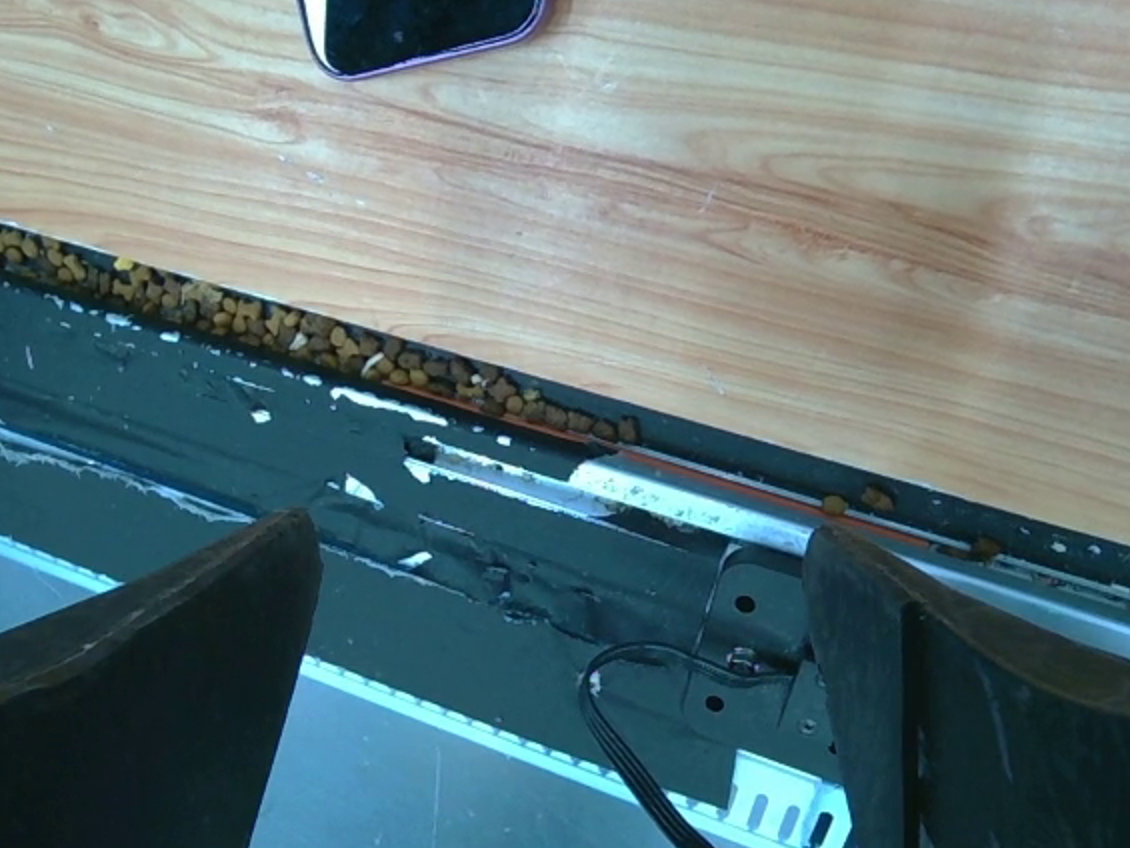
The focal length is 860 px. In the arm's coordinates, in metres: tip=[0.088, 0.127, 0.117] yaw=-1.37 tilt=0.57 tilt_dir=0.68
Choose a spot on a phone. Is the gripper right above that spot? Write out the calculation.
Phone: pixel (403, 9)
Going straight down, the gripper lands at: (683, 354)
Offset right in the image: about -0.074 m
Offset up in the image: about 0.092 m
Image right, in the arm's axes = (cos(yaw), sin(yaw)) = (cos(-1.37), sin(-1.37)) = (0.199, -0.980)
Image up, in the arm's axes = (-sin(yaw), cos(yaw)) = (0.980, 0.199)
Move = offset right * image right + offset up * image up = -0.074 * (0.199, -0.980) + 0.092 * (0.980, 0.199) = (0.075, 0.091) m
New position = tip + move = (0.088, 0.127) + (0.075, 0.091) = (0.163, 0.218) m
Length of the move = sqrt(0.075^2 + 0.091^2) = 0.118 m
Lined up (within 0.02 m)? 0.118 >= 0.02, so no
